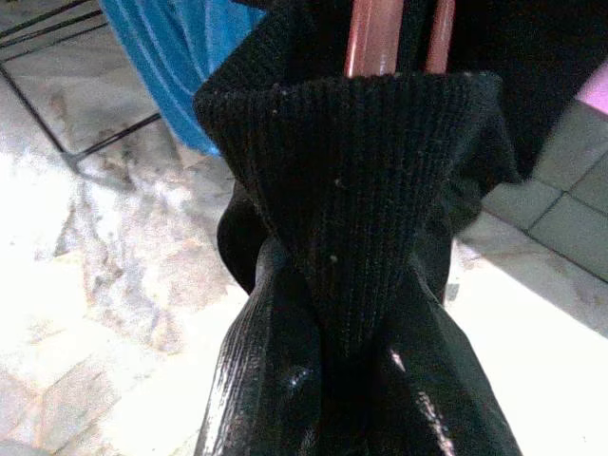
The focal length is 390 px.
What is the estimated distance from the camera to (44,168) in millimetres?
1108

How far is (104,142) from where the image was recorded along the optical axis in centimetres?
115.3

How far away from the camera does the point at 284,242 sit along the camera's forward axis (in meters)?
0.063

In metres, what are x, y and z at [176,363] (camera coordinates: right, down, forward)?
(-0.266, 0.278, 0.788)

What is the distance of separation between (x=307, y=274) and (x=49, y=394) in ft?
3.012

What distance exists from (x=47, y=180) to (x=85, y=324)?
491mm

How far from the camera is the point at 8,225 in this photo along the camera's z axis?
3.253 feet

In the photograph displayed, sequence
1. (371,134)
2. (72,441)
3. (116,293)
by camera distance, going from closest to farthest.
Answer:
(371,134)
(72,441)
(116,293)

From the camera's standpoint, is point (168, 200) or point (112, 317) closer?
point (112, 317)

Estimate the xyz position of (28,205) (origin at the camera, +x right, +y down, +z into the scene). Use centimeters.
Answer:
(-74.6, -6.0, 102.9)

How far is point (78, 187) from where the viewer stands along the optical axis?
3.487 feet

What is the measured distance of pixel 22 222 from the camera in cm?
99.5

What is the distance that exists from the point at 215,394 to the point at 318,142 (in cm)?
3.9

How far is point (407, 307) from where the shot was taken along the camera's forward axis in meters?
0.060

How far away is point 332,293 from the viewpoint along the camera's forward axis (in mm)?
59

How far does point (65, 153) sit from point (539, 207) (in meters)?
1.237

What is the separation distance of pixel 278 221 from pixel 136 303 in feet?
2.953

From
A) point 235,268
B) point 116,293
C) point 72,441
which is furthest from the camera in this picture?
point 116,293

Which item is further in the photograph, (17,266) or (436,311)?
(17,266)

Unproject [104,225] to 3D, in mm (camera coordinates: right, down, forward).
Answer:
(-517, -6, 988)

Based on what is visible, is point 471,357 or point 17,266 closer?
point 471,357

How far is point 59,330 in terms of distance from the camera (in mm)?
830

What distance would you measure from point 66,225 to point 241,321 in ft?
3.642
